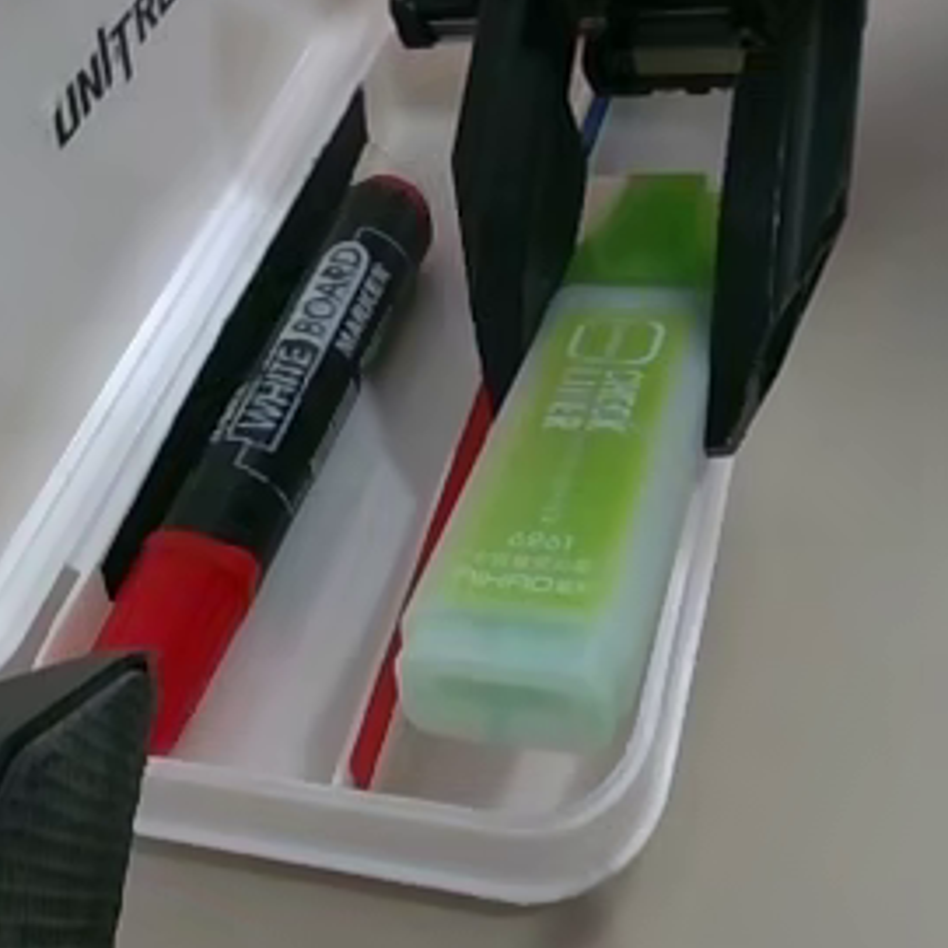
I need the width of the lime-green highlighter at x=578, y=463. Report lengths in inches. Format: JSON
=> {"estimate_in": 1.0}
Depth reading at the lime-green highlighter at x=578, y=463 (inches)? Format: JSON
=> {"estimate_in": 6.4}
